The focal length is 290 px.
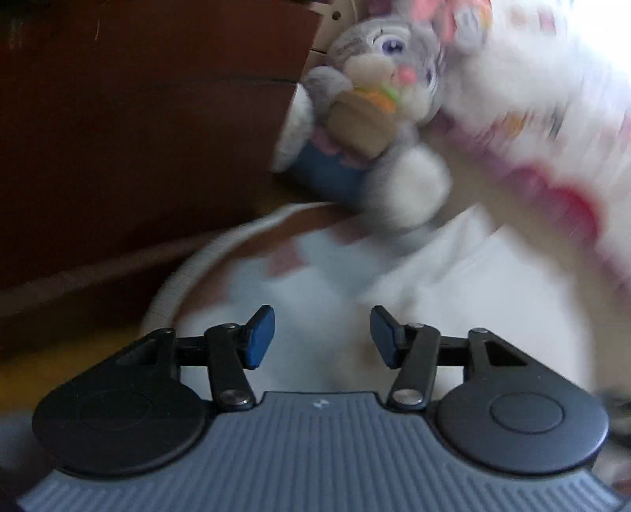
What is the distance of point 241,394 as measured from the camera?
62 millimetres

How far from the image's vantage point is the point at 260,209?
0.253 metres

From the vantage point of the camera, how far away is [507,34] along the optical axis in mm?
335

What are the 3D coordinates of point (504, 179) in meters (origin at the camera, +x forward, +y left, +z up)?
(0.426, -0.321, 0.125)

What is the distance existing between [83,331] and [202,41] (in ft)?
0.740

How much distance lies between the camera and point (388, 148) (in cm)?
35.6

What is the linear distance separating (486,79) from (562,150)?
0.178m

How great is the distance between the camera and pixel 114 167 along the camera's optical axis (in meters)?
0.124

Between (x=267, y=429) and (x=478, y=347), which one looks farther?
(x=478, y=347)

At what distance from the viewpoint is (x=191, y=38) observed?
0.102 m

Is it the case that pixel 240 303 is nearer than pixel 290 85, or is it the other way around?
pixel 290 85

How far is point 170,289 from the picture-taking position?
189mm

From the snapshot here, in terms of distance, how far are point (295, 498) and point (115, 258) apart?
0.191 meters

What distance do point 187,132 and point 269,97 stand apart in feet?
0.185

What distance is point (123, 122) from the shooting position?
0.362ft

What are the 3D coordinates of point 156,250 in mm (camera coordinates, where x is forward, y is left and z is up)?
(193, 118, 1)

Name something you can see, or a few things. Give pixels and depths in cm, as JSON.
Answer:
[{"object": "grey plush rabbit", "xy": [378, 102], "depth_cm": 32.5}, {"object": "dark wooden headboard", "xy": [137, 118], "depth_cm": 11.5}]

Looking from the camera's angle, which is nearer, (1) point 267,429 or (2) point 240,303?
(1) point 267,429
